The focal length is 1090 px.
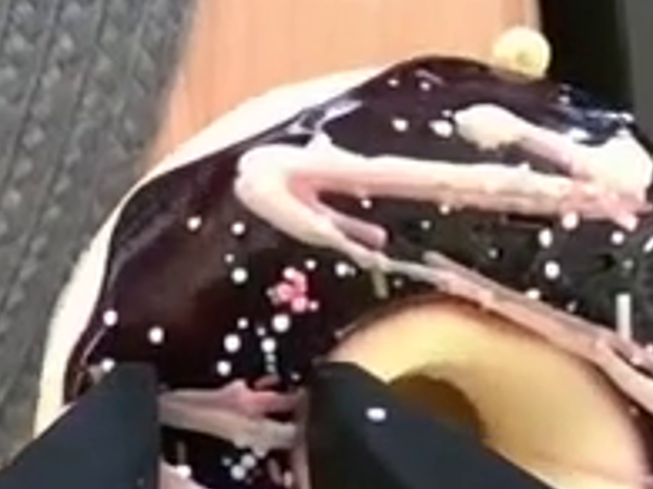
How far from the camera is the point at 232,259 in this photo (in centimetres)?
10.3

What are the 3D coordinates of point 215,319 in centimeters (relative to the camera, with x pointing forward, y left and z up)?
(10.2, 1.1, -0.7)

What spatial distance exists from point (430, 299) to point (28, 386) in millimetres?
51

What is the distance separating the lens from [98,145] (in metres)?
0.128

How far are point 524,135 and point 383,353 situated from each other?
2.5 centimetres

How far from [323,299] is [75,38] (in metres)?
0.047

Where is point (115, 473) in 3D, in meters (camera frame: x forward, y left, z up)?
(0.077, 0.015, -0.017)

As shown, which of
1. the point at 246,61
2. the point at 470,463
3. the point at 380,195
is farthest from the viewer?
the point at 246,61

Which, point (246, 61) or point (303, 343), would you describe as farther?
point (246, 61)

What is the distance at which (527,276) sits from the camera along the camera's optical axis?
0.357 feet

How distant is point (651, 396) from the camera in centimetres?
11.2

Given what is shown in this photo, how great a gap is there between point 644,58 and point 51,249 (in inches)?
3.27

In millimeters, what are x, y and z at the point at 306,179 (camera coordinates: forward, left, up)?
(105, 2, 6)

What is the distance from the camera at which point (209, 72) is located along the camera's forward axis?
0.134 metres

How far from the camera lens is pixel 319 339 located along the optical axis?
0.104 meters

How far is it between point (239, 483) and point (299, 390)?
1.0 cm

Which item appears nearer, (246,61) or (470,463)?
(470,463)

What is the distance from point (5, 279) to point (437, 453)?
62 mm

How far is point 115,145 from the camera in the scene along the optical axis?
129mm

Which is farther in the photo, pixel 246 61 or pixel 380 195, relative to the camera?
pixel 246 61

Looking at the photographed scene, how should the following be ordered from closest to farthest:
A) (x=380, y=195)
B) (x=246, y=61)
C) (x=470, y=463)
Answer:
(x=470, y=463) < (x=380, y=195) < (x=246, y=61)

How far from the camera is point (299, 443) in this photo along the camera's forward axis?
101 mm

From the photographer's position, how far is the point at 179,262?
10.3 centimetres
